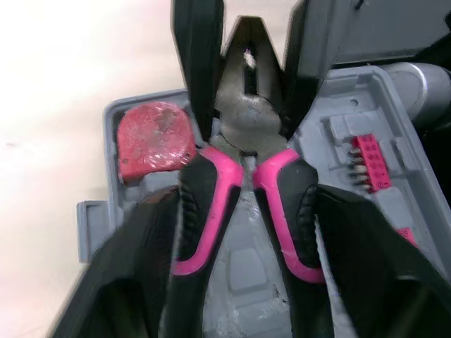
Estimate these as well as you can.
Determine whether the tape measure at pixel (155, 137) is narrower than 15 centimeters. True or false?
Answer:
True
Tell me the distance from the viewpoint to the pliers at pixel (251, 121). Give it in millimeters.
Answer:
98 millimeters
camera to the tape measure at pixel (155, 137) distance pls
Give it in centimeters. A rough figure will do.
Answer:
22 centimeters
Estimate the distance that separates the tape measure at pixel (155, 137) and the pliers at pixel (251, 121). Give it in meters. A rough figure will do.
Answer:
0.14 meters
